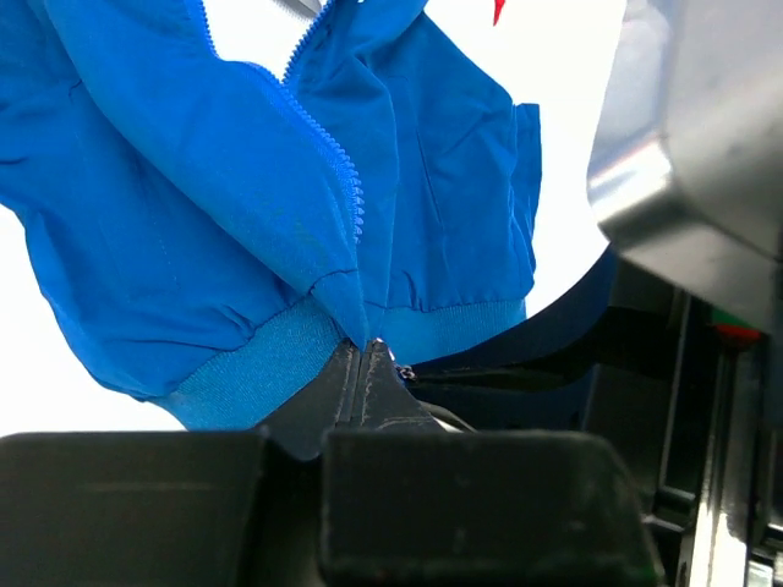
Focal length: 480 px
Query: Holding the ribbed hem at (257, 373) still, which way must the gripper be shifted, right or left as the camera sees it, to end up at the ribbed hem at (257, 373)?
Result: Left.
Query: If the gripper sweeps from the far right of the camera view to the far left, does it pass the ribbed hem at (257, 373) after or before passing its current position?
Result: After.
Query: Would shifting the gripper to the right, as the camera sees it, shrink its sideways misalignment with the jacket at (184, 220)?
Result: No.
